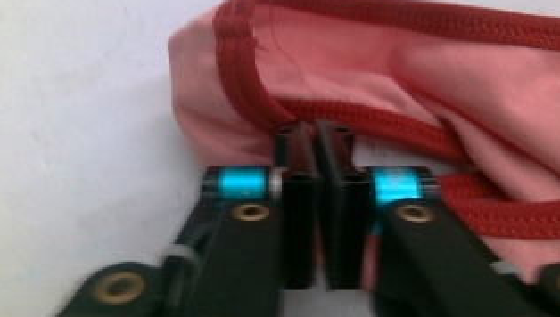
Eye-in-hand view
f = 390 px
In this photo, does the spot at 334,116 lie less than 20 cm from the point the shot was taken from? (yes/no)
Yes.

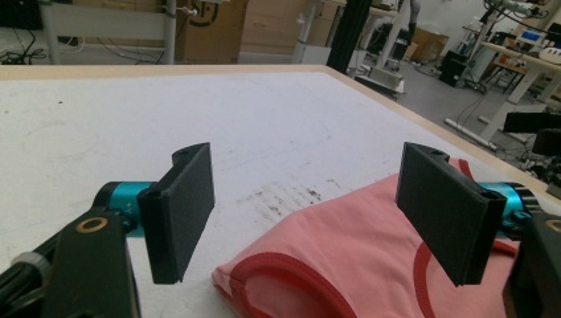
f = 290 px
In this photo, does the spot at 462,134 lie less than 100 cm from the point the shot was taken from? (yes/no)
No.

